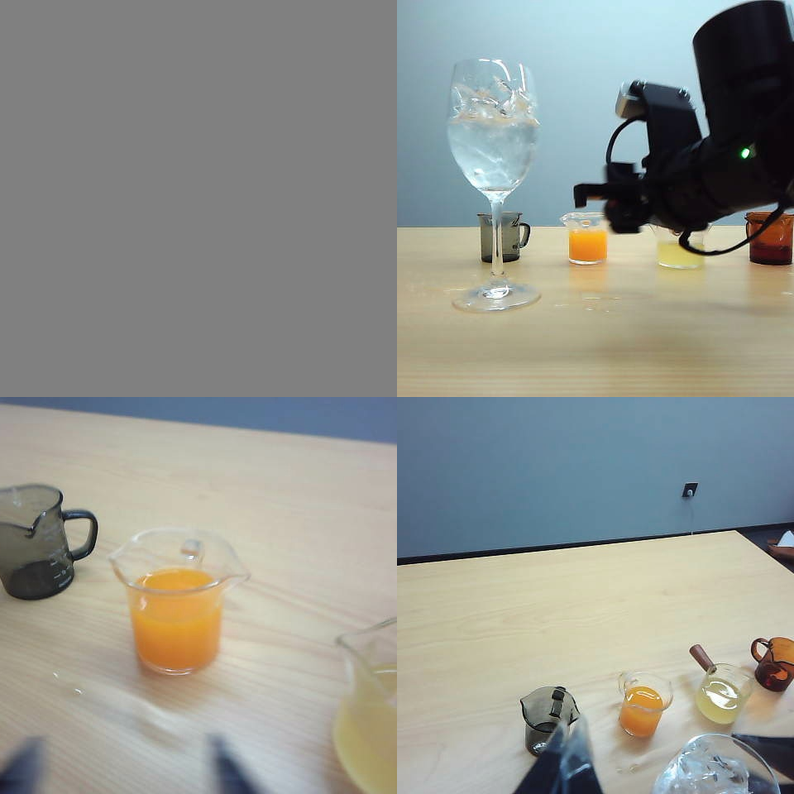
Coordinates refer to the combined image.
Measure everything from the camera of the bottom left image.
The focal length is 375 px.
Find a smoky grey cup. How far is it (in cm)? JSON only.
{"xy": [30, 542], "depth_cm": 23.0}
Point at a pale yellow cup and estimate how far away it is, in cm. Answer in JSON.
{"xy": [383, 703], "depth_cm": 17.3}
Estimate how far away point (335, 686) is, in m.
0.194
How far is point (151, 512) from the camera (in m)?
0.358
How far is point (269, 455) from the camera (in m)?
0.463
